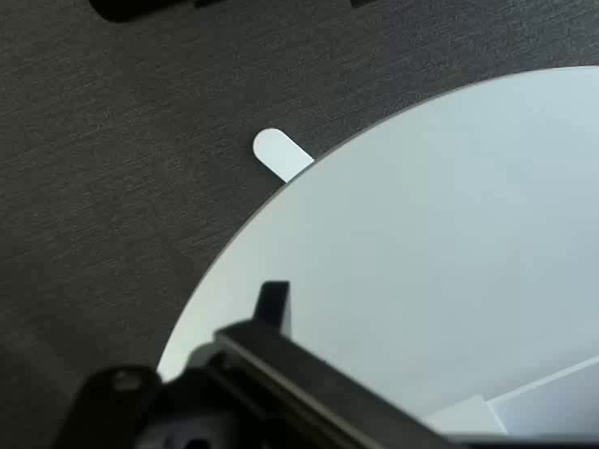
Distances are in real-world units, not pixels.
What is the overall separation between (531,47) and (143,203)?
3.309ft

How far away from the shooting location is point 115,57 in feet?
4.498

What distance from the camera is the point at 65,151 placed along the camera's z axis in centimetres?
142.7

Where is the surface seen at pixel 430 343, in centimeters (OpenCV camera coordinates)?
(15.3, 13.8, 68.7)

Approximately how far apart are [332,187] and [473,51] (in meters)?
0.936

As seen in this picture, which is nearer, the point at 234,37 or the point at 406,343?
the point at 406,343

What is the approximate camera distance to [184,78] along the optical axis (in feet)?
4.558

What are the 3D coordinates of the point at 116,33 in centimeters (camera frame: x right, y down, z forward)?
(-40.3, -42.4, 135.7)

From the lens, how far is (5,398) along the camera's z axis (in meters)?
1.610

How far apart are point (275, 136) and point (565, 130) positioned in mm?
878

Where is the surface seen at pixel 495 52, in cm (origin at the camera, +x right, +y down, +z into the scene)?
(47.1, -41.3, 140.2)

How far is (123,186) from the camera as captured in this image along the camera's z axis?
4.775 feet

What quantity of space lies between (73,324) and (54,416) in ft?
0.913

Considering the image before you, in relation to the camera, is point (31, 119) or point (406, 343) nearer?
point (406, 343)

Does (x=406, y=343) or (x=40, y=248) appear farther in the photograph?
(x=40, y=248)

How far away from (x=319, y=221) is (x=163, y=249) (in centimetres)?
94.0

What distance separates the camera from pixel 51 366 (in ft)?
5.205

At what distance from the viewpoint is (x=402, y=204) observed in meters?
0.641

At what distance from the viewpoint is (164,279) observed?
1.528m

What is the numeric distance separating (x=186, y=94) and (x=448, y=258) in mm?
917

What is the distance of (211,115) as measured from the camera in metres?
1.415
